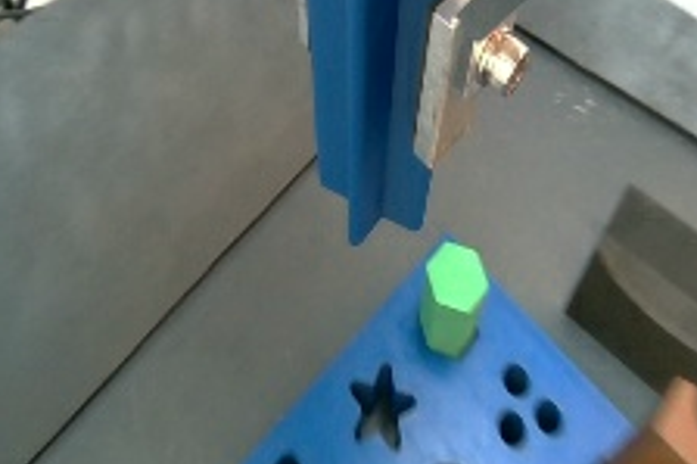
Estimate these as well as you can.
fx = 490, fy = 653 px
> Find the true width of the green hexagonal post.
3.6 cm
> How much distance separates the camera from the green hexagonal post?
31.2 cm
